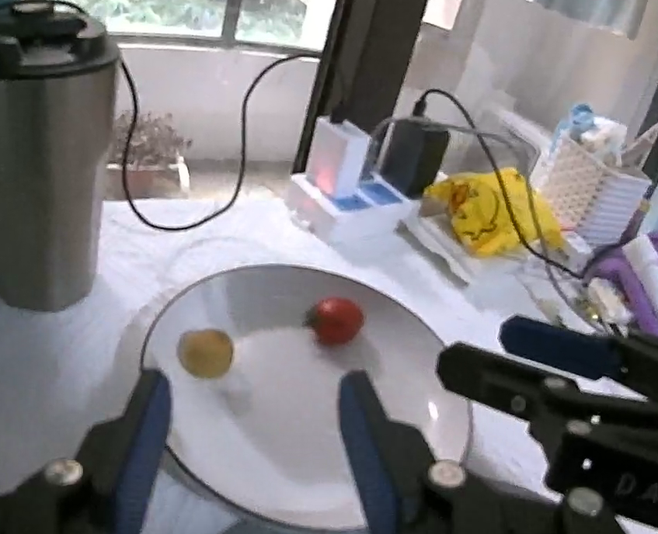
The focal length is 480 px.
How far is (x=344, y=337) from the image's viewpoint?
11.19 inches

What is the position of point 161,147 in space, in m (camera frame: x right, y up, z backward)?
(-0.586, 0.430, -1.587)

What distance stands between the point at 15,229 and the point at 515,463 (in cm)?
31.7

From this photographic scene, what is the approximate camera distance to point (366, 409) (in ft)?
0.345

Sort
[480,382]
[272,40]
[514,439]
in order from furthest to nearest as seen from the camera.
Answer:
1. [272,40]
2. [514,439]
3. [480,382]

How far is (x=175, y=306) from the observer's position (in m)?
0.249

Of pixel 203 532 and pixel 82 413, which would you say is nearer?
pixel 203 532

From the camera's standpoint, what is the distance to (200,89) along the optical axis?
5.744 ft

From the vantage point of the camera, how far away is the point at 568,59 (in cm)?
155.5

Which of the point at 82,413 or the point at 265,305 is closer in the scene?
the point at 82,413

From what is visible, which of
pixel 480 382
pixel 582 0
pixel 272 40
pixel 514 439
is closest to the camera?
pixel 480 382

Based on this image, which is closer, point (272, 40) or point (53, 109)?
point (53, 109)

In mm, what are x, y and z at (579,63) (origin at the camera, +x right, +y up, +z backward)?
(971, 745, -1499)

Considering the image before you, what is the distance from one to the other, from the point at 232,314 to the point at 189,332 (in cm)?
3.8

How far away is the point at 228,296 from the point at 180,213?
0.124 m

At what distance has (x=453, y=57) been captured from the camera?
207.2cm

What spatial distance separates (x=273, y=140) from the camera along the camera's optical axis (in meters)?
2.019

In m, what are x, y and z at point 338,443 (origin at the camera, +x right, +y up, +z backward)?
(0.007, -0.092, -0.238)

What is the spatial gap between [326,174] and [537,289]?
22.6 centimetres

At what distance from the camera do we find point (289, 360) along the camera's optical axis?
27.4 cm

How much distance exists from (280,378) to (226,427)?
0.154ft

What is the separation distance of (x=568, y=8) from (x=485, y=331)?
4.957ft

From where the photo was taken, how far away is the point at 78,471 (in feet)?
0.236
